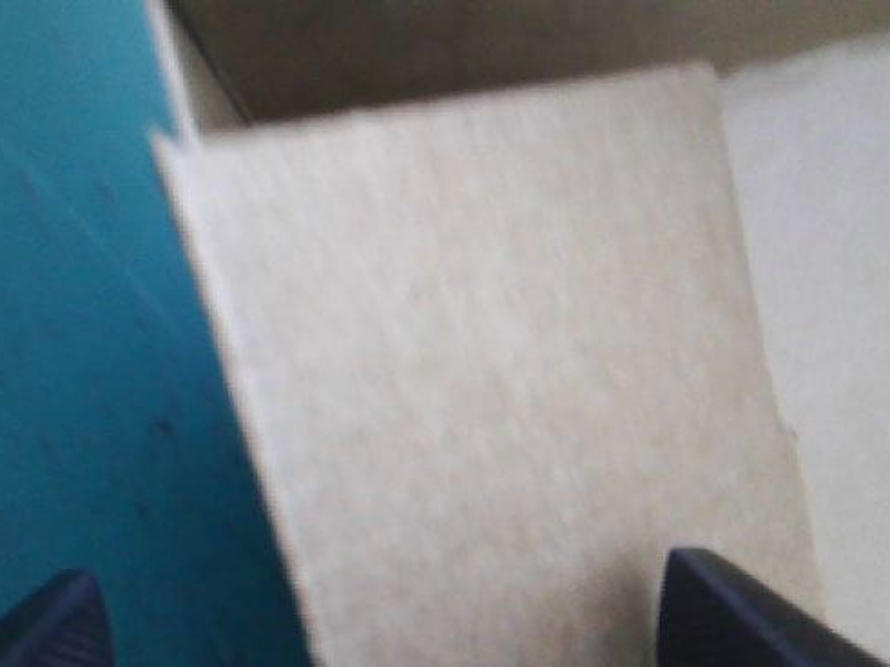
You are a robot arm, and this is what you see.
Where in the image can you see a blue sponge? The camera can't see the blue sponge from here.
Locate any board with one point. (508, 455)
